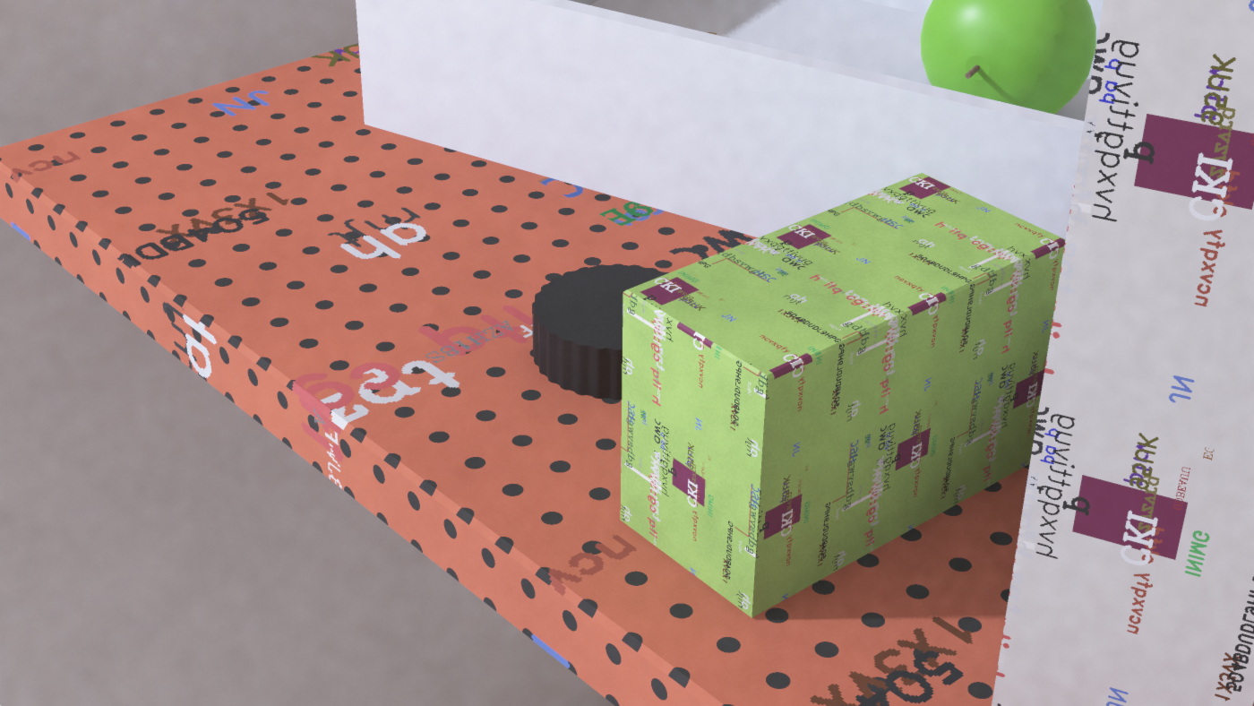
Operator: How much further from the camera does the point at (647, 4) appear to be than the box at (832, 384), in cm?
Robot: The gap is 42.3 cm.
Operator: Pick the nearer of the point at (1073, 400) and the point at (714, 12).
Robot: the point at (1073, 400)
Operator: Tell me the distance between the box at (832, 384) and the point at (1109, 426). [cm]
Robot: It's about 10.0 cm.
